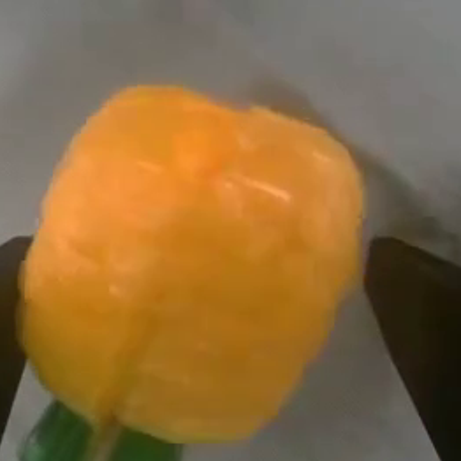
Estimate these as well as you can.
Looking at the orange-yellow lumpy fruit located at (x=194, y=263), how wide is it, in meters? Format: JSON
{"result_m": 0.043}
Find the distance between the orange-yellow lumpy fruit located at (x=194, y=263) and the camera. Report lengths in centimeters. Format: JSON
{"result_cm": 7.4}
